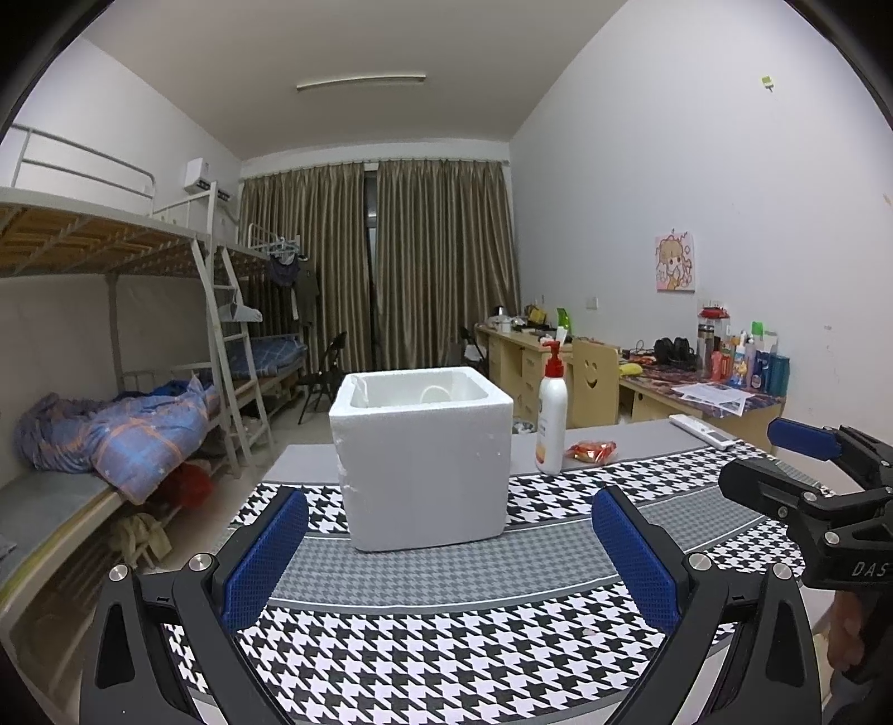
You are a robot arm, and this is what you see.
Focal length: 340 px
Query: Test: the white foam box located at (422, 460) width greater than 40 cm?
Result: no
Query: closest to cam between the red packet located at (590, 450) and the white foam box located at (422, 460)? Reply in plain English.
Result: Between the white foam box located at (422, 460) and the red packet located at (590, 450), the nearer to the camera turns out to be the white foam box.
Query: Need depth of the white pump bottle located at (551, 416) from the camera. Reply in plain English.
Result: The distance between the lens and the white pump bottle located at (551, 416) is 47.3 cm.
